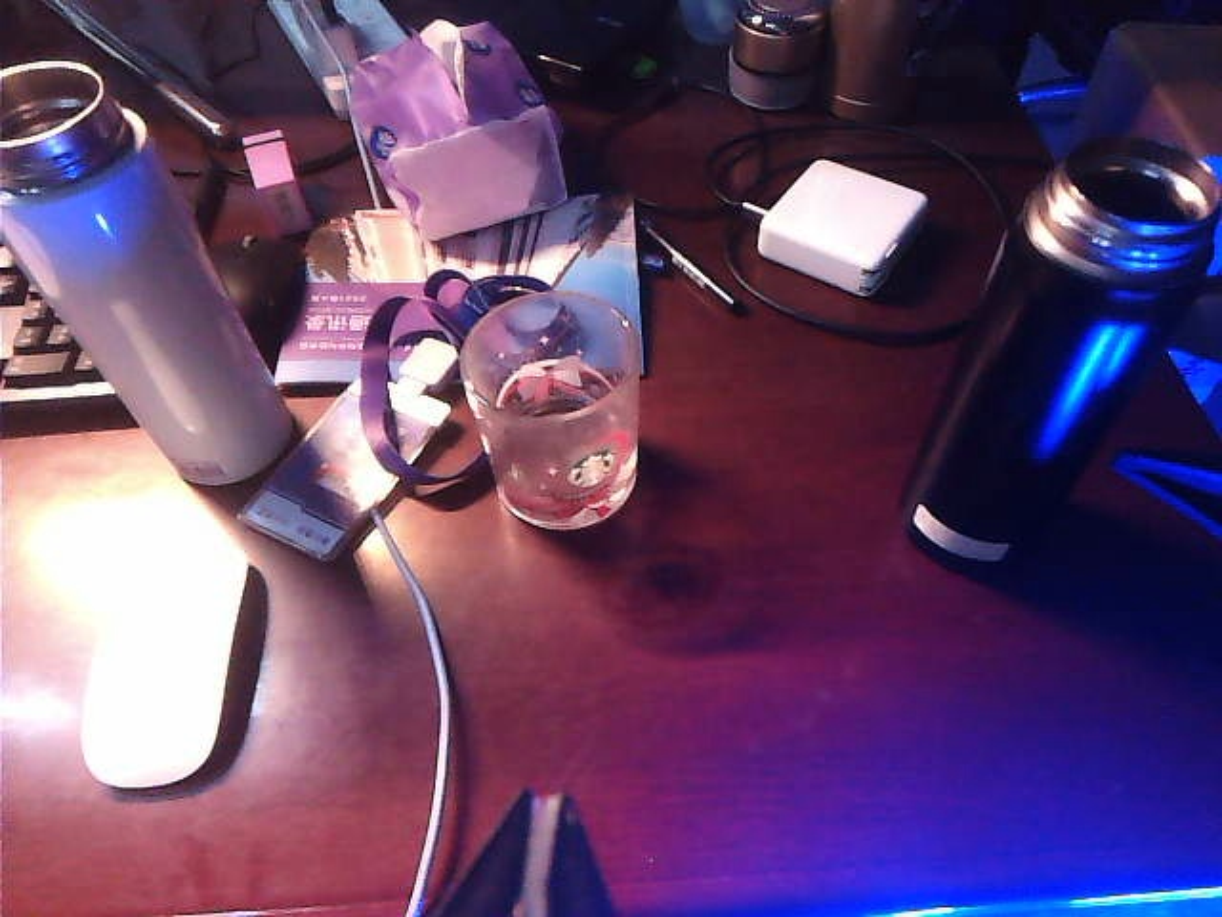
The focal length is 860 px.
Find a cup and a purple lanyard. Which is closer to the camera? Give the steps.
Cup: pixel (548, 362), depth ≈ 38.7 cm
Purple lanyard: pixel (455, 300), depth ≈ 50.2 cm
Compare the depths: 38.7 < 50.2
Closer to the camera: cup
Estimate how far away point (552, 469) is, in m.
0.38
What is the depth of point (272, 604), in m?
0.41
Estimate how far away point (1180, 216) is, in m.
0.27
